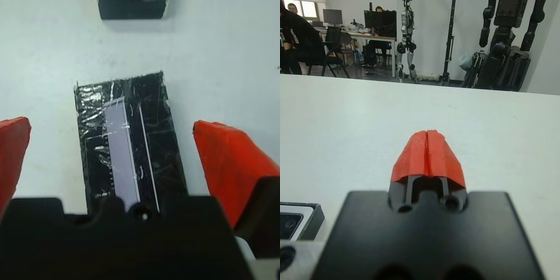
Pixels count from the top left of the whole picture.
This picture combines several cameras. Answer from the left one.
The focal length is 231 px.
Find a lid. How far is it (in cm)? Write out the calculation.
Position in the image: (125, 133)
Opposite edges: (81, 154), (176, 139)
Size in the image = sqrt((176 - 81)**2 + (154 - 139)**2) = 96 px
Physical size ~ 5.6 cm
Distance = focal length * physical size / size in the image = 231 * 5.6 / 96 = 13.5 cm
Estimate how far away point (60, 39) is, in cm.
17.9
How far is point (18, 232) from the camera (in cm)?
5.2
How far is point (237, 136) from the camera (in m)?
0.092
